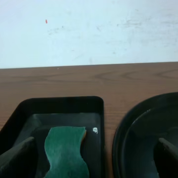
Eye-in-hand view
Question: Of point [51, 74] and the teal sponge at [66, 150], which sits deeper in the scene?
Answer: Point [51, 74]

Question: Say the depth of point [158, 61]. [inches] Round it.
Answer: 23 in

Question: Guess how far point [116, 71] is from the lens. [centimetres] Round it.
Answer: 56 cm

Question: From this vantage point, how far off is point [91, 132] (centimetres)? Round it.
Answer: 33 cm

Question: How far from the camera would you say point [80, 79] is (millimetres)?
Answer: 527 mm

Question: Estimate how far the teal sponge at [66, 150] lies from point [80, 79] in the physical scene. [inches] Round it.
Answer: 12 in

